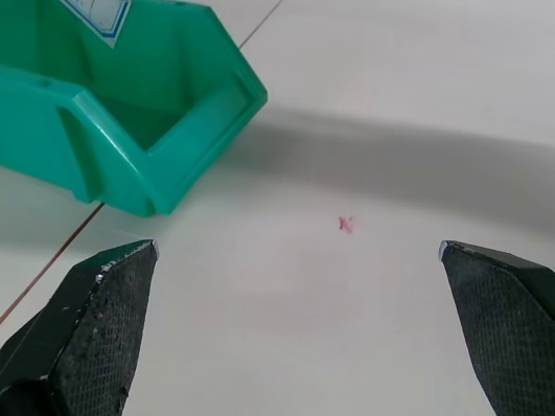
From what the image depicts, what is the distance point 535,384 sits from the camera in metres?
0.069

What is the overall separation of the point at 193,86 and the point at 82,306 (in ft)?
0.692

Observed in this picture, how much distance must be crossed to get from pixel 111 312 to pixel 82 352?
1.1 centimetres

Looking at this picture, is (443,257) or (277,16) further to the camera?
(277,16)

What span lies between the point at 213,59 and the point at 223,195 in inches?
3.12

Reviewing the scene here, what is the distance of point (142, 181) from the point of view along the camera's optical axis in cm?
18.2

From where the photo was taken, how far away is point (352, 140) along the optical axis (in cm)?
27.4

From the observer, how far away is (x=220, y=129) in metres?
0.227

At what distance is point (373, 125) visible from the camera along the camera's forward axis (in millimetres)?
287

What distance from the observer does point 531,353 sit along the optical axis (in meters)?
0.071

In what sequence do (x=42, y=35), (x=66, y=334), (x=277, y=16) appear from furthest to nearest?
(x=277, y=16)
(x=42, y=35)
(x=66, y=334)

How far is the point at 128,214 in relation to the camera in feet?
0.721

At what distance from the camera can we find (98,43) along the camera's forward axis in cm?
26.8

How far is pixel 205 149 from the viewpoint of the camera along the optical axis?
21.7cm

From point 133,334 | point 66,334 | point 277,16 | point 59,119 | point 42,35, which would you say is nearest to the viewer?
point 66,334

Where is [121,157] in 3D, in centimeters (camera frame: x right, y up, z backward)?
(-6.7, 2.2, -17.5)

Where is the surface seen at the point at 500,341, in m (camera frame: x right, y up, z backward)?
(0.043, -0.026, -0.080)

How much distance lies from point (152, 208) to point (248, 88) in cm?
9.1

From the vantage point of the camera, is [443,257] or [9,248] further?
[9,248]

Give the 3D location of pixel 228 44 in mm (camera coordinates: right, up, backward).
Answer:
(-28, 91, -231)

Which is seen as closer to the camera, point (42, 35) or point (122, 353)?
point (122, 353)

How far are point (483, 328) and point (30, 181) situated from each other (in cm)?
23.8

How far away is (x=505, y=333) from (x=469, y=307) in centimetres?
1.4
